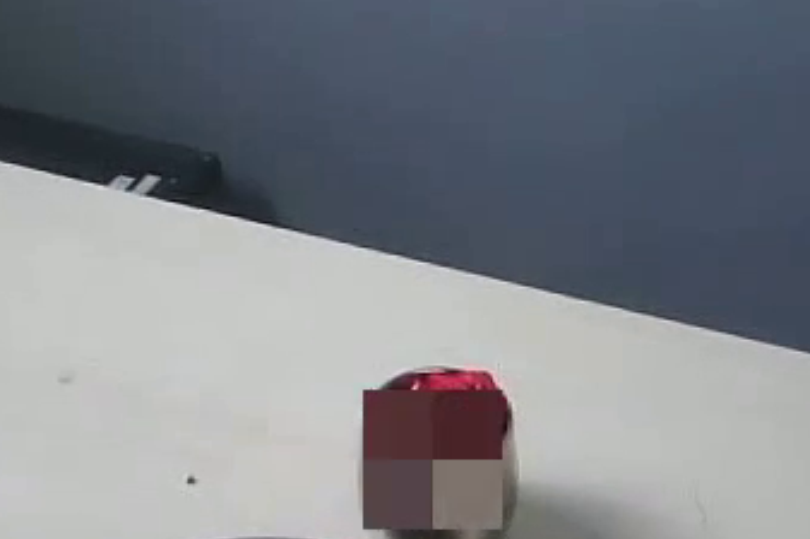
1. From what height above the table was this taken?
442 mm
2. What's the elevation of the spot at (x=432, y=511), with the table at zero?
54 mm
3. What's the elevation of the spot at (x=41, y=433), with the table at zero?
0 mm
